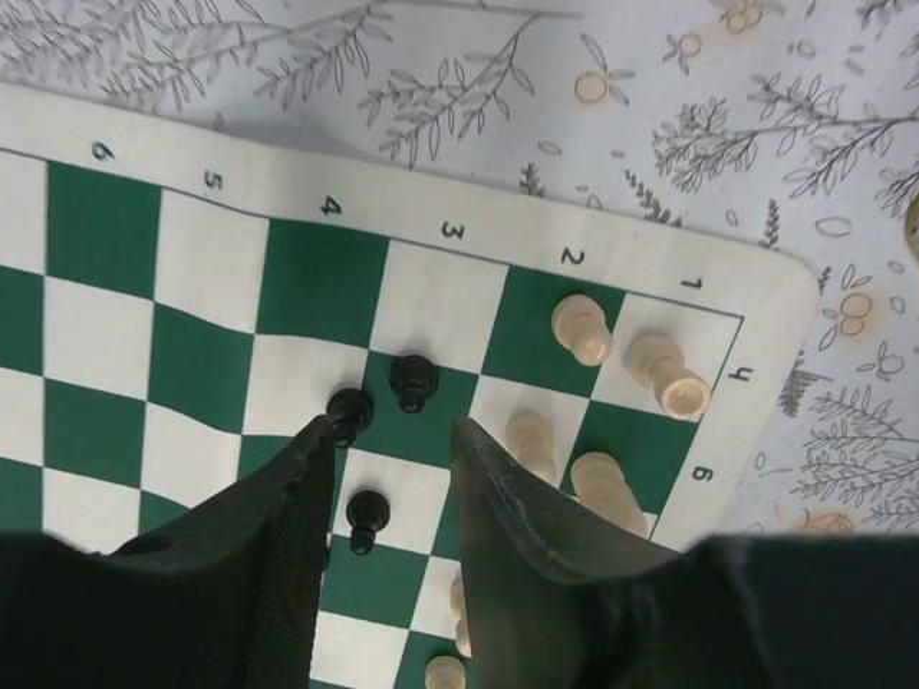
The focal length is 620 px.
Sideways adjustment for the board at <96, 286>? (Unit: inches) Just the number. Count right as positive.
-3.8
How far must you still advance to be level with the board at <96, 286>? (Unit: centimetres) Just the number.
6.4
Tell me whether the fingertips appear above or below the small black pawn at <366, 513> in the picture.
above
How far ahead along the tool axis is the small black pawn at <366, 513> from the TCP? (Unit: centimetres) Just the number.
1.4
